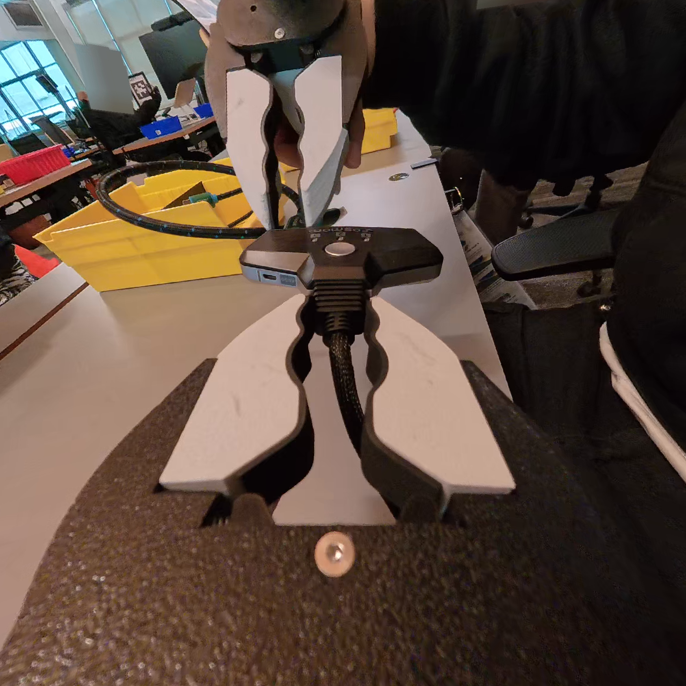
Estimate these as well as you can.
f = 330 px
the grey table at pixel (x=74, y=383) observed depth (m) = 0.342
closer one (the spot at pixel (x=533, y=443), the black HDMI switch at pixel (x=340, y=254)) = spot at pixel (x=533, y=443)
3D distance between the grey table at pixel (x=74, y=383) and the spot at pixel (x=564, y=413) (m) = 0.460
